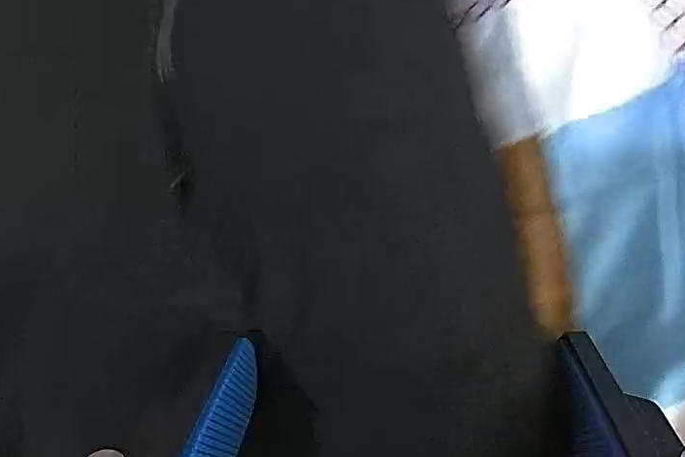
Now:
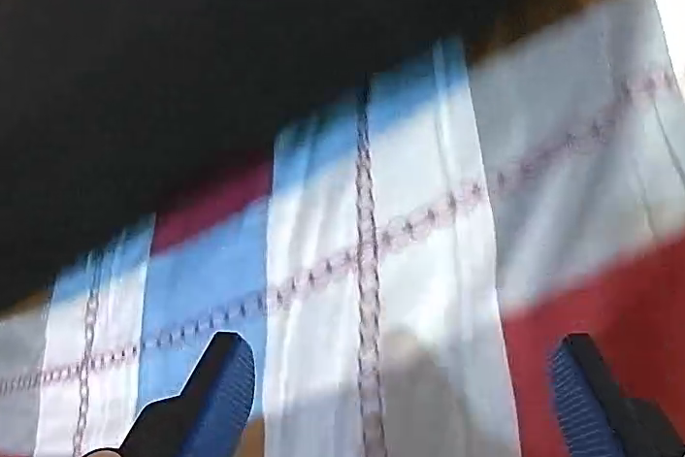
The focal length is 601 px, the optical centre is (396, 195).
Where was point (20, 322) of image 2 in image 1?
out of view
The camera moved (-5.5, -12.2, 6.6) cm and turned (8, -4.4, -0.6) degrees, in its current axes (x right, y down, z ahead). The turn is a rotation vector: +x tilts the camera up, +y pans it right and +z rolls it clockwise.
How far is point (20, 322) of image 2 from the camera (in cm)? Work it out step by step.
Same point in image 1: out of view, so can't triangulate
Depth ≈ 28.3 cm
